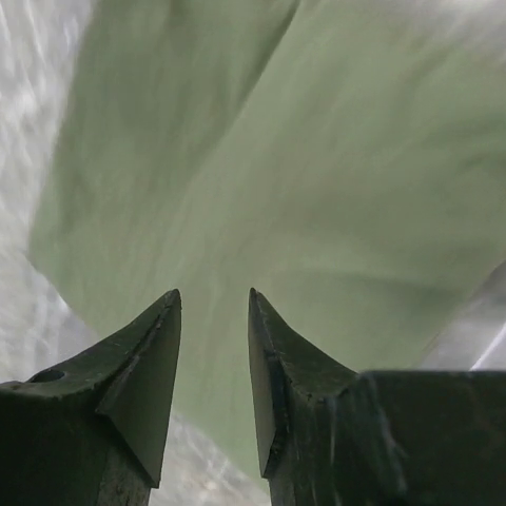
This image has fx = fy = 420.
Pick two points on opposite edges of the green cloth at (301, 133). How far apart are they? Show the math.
Physical size ≈ 22.1 cm
Opposite edges: (143, 308), (402, 24)
Size in pixels = √((402 - 143)² + (308 - 24)²) = 384 px
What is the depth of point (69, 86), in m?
0.29
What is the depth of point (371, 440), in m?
0.03
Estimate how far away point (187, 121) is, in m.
0.24
